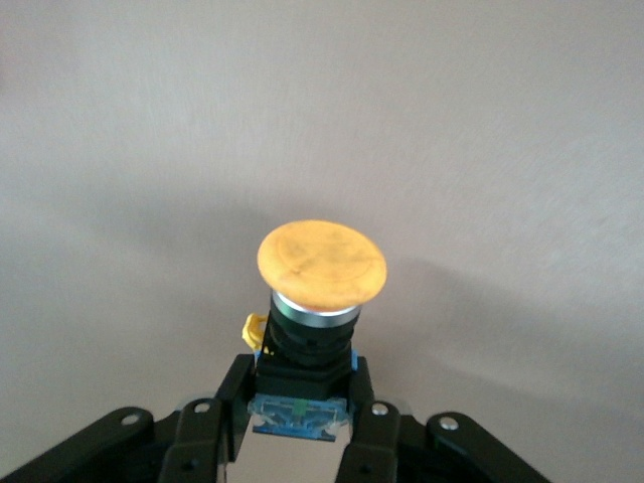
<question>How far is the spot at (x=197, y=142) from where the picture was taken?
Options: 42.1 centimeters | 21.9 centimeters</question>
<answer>21.9 centimeters</answer>
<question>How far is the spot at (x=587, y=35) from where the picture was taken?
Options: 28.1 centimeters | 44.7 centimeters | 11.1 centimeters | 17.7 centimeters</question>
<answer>17.7 centimeters</answer>
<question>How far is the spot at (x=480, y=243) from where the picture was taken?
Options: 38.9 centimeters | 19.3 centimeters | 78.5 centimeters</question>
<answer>19.3 centimeters</answer>
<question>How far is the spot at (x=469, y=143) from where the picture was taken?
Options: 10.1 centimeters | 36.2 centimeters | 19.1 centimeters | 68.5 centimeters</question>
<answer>19.1 centimeters</answer>
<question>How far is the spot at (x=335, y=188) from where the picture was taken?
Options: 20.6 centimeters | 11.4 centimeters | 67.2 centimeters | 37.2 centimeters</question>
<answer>20.6 centimeters</answer>
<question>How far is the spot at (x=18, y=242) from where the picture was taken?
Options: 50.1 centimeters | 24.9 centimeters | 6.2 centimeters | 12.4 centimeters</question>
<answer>24.9 centimeters</answer>
